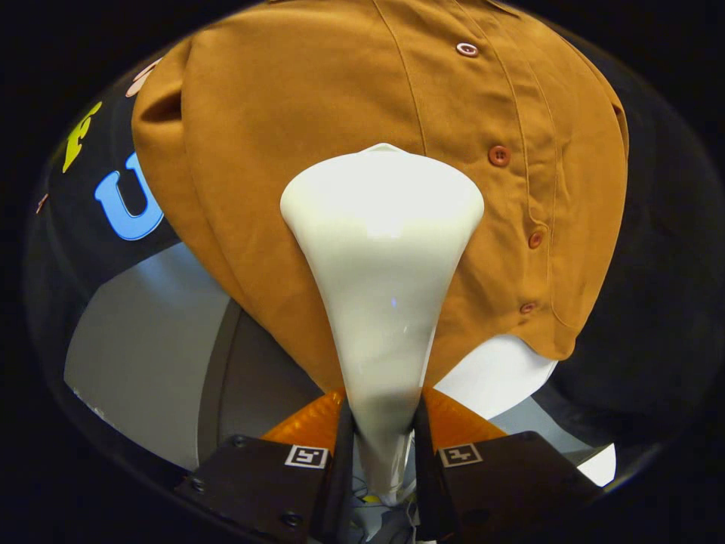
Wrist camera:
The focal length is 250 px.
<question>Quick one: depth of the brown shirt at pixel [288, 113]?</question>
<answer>roughly 4 in</answer>
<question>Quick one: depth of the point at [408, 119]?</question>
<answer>roughly 4 in</answer>
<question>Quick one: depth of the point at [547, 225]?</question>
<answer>roughly 6 in</answer>
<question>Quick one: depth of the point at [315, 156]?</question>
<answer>roughly 5 in</answer>
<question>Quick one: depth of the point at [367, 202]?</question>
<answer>roughly 4 in</answer>
